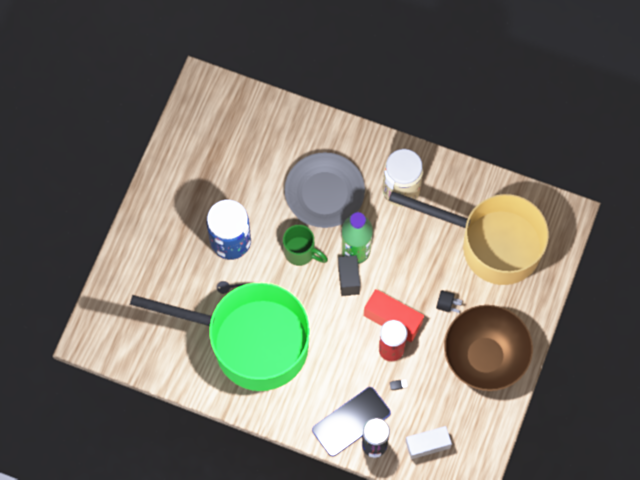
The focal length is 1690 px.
Prompt: please estimate depth for the charger at (x=447, y=302)
Answer in m. Return JSON.
Response: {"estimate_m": 3.48}

Prompt: Is the surface at (x=418, y=161) nearer the camera than the surface at (x=325, y=475) is? Return JSON.
Response: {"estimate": true}

Prompt: how far the jar at (x=402, y=174) from the surface at (x=322, y=423)
Answer in m. Return JSON.
Response: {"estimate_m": 0.53}

Prompt: Find the distance between the surface at (x=334, y=219) and the camera. Answer in m. Return JSON.
Response: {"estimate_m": 3.57}

Prompt: The pot at (x=252, y=334) — depth in m? Return JSON.
Response: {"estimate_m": 3.50}

Prompt: Work out how far the jar at (x=402, y=174) is from the camera's viewpoint. Answer in m. Return JSON.
Response: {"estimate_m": 3.46}

